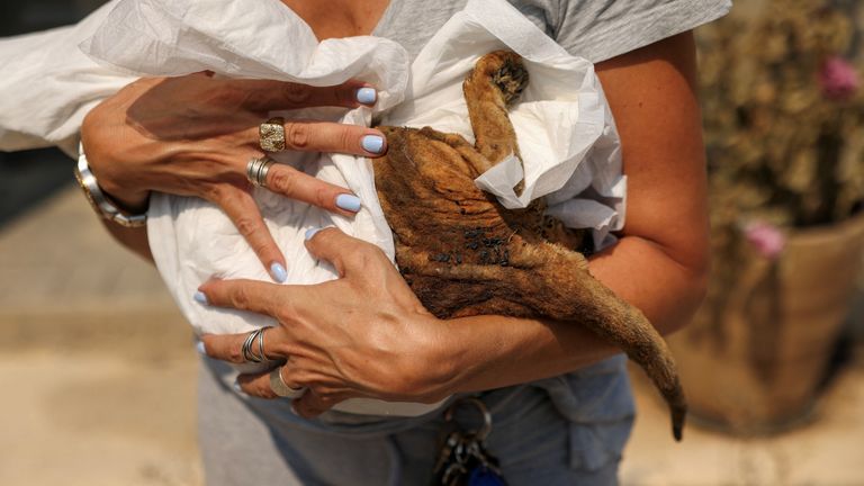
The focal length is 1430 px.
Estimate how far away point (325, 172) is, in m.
0.894
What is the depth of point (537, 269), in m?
0.860
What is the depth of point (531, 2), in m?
0.871
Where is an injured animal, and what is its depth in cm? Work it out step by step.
Position in the image: (495, 236)
Edges: (404, 128), (681, 435)
Size in the image = sqrt((681 - 404)**2 + (435 - 128)**2) = 413 px
Actual size ~ 25.0 cm
Distance = focal length * actual size / size in the image = 1430 * 25.0 / 413 = 86.6 cm
